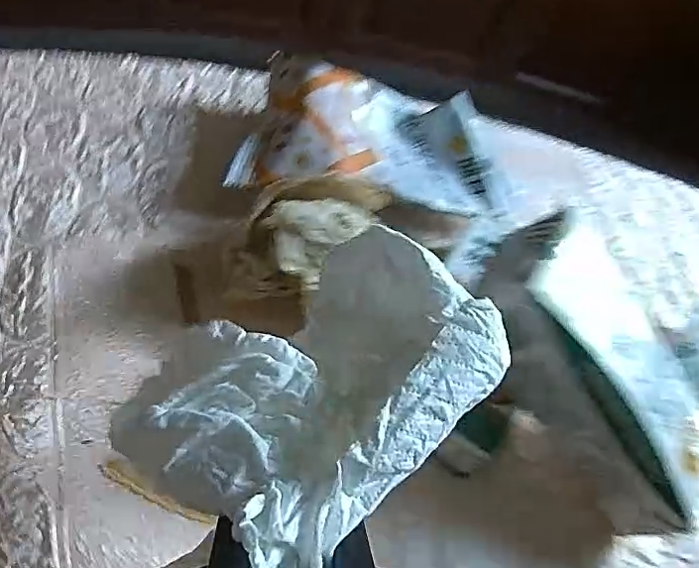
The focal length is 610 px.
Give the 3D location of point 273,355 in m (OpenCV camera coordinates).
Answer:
(-0.015, 0.014, 0.123)

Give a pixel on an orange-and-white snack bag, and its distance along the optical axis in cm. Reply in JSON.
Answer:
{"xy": [354, 140], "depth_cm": 25.9}

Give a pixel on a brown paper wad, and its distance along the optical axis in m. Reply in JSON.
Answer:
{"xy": [305, 220], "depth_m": 0.211}

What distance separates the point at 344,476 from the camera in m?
0.109

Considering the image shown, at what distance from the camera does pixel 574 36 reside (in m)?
1.293

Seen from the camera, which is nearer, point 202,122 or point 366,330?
point 366,330

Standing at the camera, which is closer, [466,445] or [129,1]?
[466,445]

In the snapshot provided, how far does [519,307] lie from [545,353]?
1.6 cm

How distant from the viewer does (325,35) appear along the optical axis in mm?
1254

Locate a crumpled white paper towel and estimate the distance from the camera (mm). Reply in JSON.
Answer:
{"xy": [324, 387], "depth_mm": 121}

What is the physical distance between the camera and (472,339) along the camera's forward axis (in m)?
0.127

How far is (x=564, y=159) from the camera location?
1.206 ft

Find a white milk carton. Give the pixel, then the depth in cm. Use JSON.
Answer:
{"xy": [612, 349], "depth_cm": 17.6}

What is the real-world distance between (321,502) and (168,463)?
0.031 metres

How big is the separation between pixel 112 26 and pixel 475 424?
123.9cm

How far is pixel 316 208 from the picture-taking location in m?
0.215

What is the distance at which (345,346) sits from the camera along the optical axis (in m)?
0.128

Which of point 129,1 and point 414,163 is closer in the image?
point 414,163

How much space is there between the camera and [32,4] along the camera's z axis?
1054 mm

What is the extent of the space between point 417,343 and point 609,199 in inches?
10.98

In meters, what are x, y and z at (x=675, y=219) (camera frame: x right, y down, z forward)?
(0.219, -0.051, 0.371)
